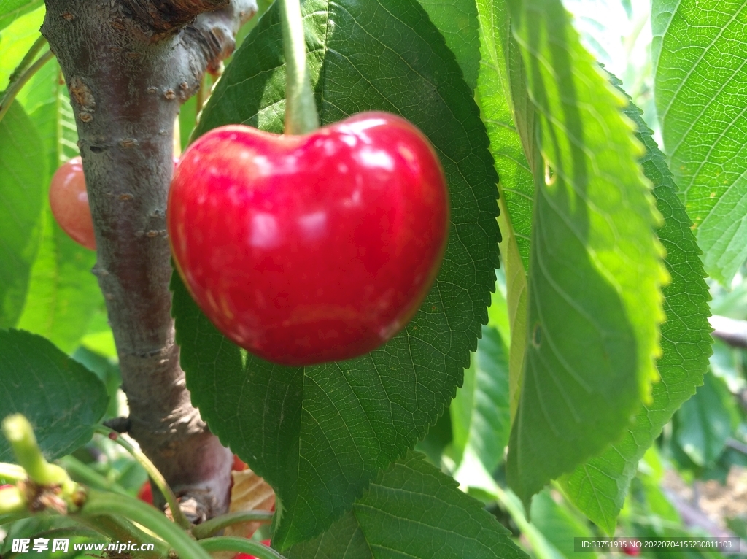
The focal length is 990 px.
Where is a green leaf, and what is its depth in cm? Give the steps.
Pixel: (678, 349)
Edge pixels: (610, 533), (640, 114)
Size in the image = sqrt((640 - 610)**2 + (533 - 114)**2) = 420 px
Real size ~ 5.7 cm
Depth = focal length * real size / size in the image = 990 * 5.7 / 420 = 13.4 cm
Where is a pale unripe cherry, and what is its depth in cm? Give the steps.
Pixel: (73, 202)
Edge pixels: (70, 160), (81, 245)
Size in the image = sqrt((81 - 70)**2 + (245 - 160)**2) = 86 px
Real size ~ 1.4 cm
Depth = focal length * real size / size in the image = 990 * 1.4 / 86 = 16.1 cm
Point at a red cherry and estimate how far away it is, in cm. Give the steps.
Pixel: (310, 233)
Edge pixels: (173, 251), (446, 217)
Size in the image = sqrt((446 - 173)**2 + (251 - 217)**2) = 275 px
Real size ~ 2.7 cm
Depth = focal length * real size / size in the image = 990 * 2.7 / 275 = 9.7 cm
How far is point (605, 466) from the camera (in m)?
0.14
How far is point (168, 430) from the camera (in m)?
0.15
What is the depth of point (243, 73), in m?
0.12
